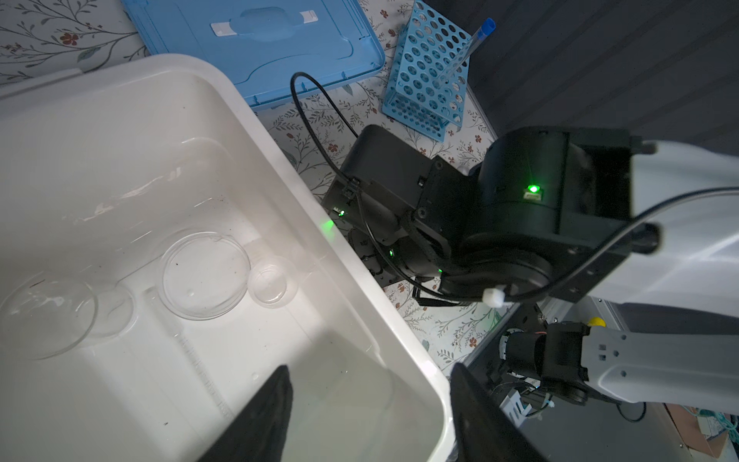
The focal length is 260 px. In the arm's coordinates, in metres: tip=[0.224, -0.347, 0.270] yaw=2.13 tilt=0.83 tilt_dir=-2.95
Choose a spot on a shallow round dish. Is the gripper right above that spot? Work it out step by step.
Shallow round dish: at (204, 265)
Spot straight below the gripper: (291, 334)
Offset right in the image: about -0.104 m
Offset up in the image: about 0.073 m
Image right, in the arm's axes = (cos(yaw), sin(yaw)) = (cos(2.13), sin(2.13)) = (-0.531, 0.848)
Image up, in the arm's axes = (-sin(yaw), cos(yaw)) = (-0.848, -0.531)
Move = offset right * image right + offset up * image up = -0.104 * (-0.531, 0.848) + 0.073 * (-0.848, -0.531) = (-0.007, -0.127) m
Goal = tip + move = (0.224, -0.347) + (-0.007, -0.127) = (0.217, -0.474) m
Distance to move = sqrt((-0.007)^2 + (-0.127)^2) = 0.127 m
Lined up (within 0.02 m)? 0.127 >= 0.02, so no
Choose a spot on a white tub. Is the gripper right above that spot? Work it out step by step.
White tub: at (142, 138)
Spot straight below the gripper: (291, 334)
Offset right in the image: about -0.133 m
Offset up in the image: about 0.141 m
Image right, in the arm's axes = (cos(yaw), sin(yaw)) = (cos(2.13), sin(2.13)) = (-0.531, 0.848)
Image up, in the arm's axes = (-sin(yaw), cos(yaw)) = (-0.848, -0.531)
Move = offset right * image right + offset up * image up = -0.133 * (-0.531, 0.848) + 0.141 * (-0.848, -0.531) = (-0.049, -0.188) m
Goal = tip + move = (0.224, -0.347) + (-0.049, -0.188) = (0.175, -0.535) m
Distance to move = sqrt((-0.049)^2 + (-0.188)^2) = 0.194 m
Lined up (within 0.02 m)? 0.194 >= 0.02, so no
